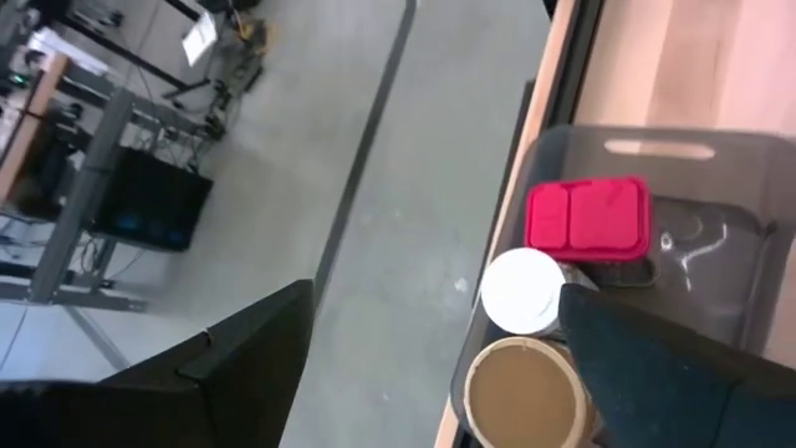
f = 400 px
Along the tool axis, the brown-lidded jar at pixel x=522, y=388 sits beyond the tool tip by 5.4 centimeters.
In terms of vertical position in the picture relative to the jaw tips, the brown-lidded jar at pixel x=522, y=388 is further down.
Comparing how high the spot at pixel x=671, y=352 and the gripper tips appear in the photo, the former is lower.
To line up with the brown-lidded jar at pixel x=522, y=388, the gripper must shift right.
